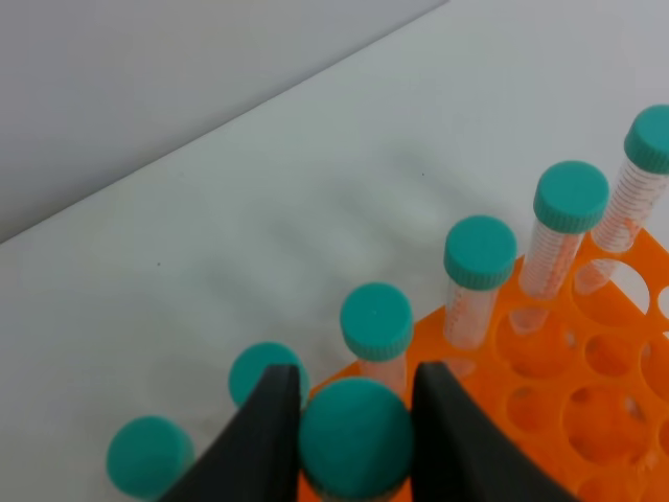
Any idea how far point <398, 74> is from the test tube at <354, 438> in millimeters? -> 311 millimetres
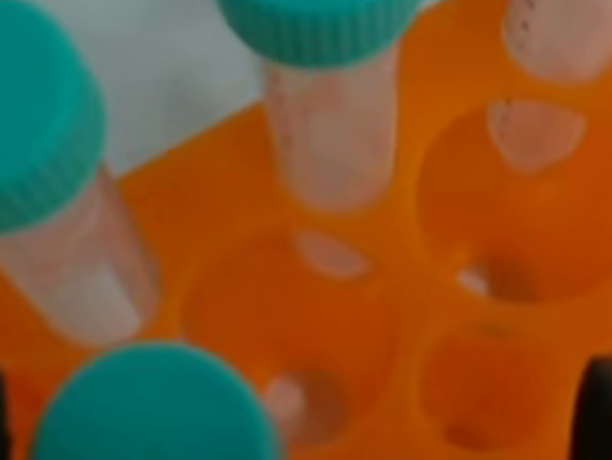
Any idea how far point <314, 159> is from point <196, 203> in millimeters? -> 20 millimetres
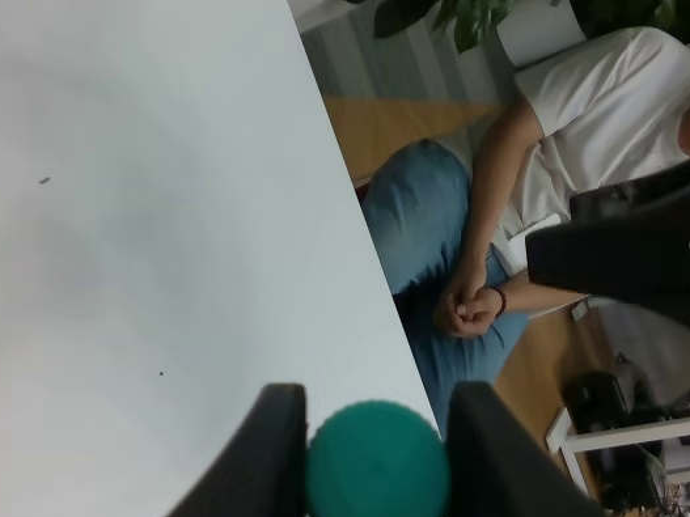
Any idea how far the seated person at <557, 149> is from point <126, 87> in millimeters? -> 872 millimetres
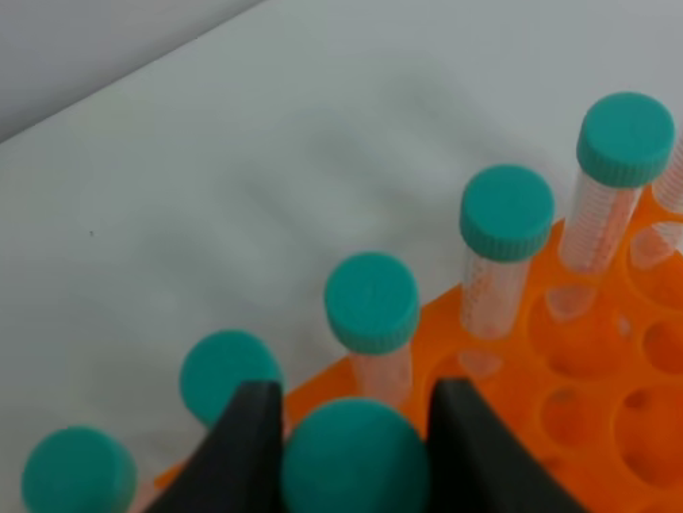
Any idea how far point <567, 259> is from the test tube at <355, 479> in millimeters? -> 142 millimetres
